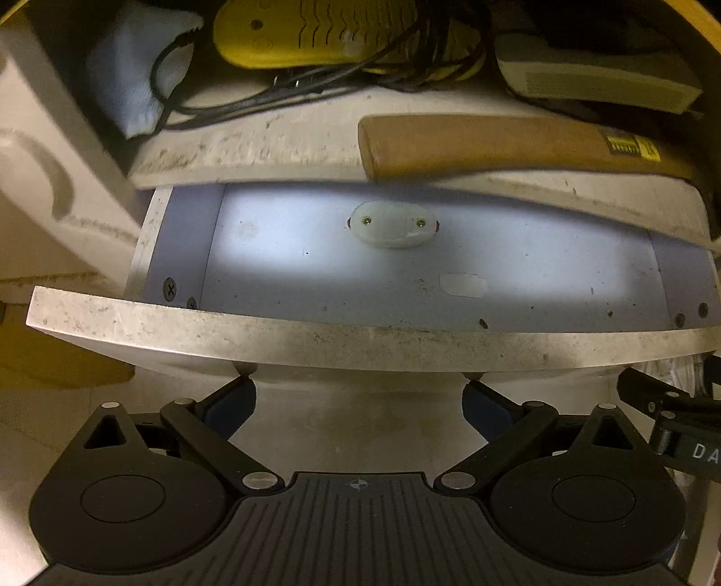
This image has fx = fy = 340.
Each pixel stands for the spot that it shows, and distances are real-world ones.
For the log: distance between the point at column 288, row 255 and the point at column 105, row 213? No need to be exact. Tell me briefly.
roughly 0.12 metres
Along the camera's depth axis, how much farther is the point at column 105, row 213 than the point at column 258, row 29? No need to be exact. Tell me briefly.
0.03 metres more distance.
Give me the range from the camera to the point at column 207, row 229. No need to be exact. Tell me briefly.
0.21 metres from the camera.
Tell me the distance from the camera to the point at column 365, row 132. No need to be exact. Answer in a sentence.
It's about 0.12 metres away.
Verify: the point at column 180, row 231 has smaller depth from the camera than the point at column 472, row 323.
Yes
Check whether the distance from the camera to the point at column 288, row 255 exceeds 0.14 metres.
Yes
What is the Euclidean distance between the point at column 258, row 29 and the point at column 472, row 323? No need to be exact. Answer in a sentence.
The distance is about 0.21 metres.
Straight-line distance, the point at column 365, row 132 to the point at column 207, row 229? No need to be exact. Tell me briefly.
Straight line: 0.14 metres.
